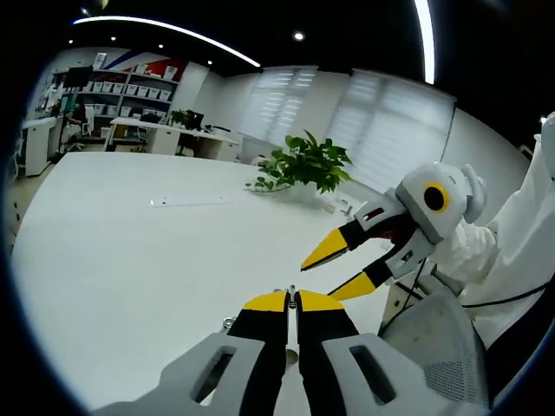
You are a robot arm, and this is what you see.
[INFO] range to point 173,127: 249 cm
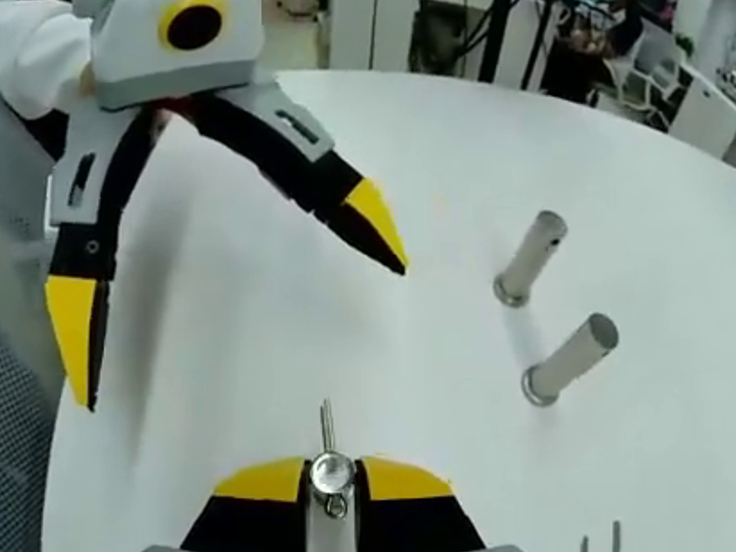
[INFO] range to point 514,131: 38 cm
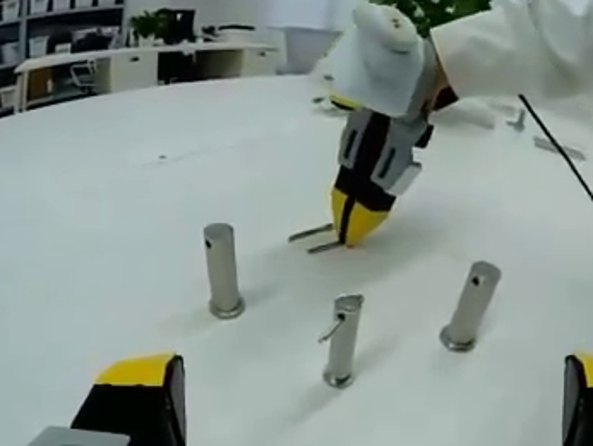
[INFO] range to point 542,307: 26 cm
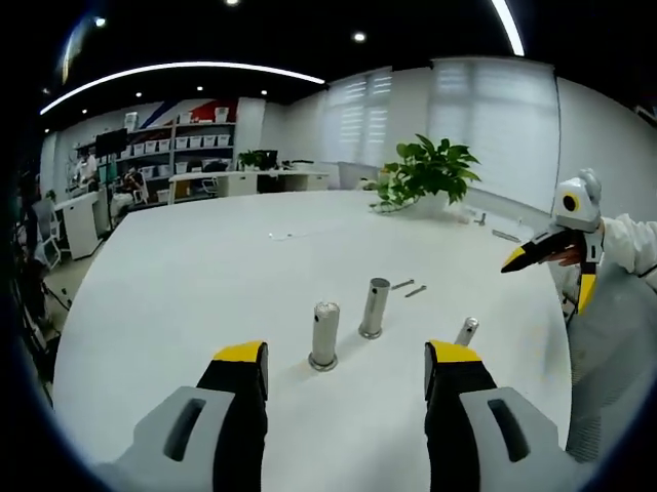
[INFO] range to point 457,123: 207 cm
